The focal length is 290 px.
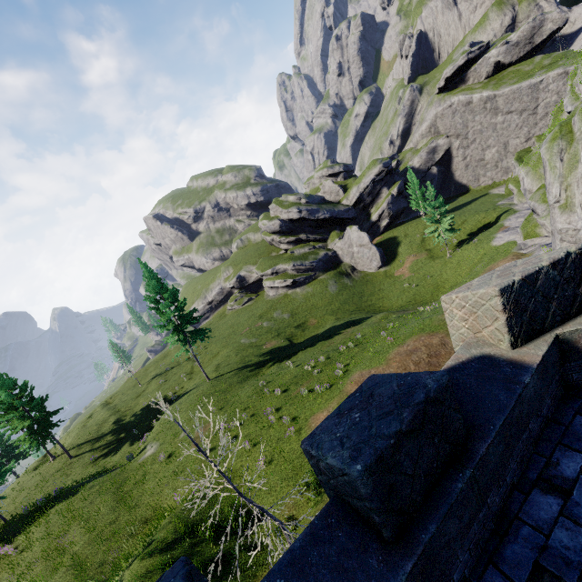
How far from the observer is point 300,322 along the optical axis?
43.1 metres

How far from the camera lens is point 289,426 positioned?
19.5m

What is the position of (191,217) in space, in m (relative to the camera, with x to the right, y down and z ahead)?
(-27.14, -19.95, 79.31)

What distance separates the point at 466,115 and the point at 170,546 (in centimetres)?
7065

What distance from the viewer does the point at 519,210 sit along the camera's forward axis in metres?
39.9

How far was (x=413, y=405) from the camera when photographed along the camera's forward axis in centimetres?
264

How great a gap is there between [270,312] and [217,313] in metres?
18.8

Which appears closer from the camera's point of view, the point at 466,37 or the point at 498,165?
the point at 498,165

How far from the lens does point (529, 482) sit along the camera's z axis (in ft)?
11.2

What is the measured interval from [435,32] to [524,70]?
34112 millimetres

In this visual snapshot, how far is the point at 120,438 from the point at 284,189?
220 ft

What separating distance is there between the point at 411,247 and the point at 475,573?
52.2 meters

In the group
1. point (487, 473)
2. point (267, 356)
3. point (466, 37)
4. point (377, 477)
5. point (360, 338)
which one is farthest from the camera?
point (466, 37)

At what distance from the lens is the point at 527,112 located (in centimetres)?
4616

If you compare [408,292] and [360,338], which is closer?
[360,338]

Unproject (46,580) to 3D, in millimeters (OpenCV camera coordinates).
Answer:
(-14054, 16671, 16750)

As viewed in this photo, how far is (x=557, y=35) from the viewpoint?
49688 millimetres

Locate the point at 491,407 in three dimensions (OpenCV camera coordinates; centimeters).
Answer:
(228, 133, 331)

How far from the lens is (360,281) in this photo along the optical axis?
4997 cm

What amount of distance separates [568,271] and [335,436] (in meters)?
3.65

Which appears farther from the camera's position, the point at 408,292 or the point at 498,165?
the point at 498,165

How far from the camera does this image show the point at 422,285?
4081 cm

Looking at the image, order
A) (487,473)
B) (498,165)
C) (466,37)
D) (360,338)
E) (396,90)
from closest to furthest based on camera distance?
1. (487,473)
2. (360,338)
3. (498,165)
4. (466,37)
5. (396,90)
